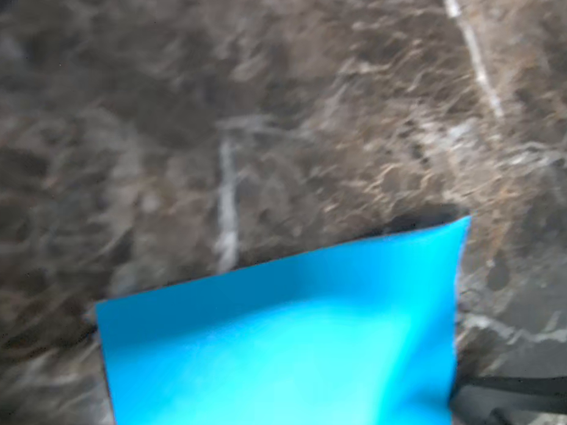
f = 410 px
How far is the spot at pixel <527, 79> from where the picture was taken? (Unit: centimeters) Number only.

15.0

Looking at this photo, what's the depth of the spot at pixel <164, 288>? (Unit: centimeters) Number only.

9.3

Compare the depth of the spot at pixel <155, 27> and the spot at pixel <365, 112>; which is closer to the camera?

spot at pixel <155, 27>

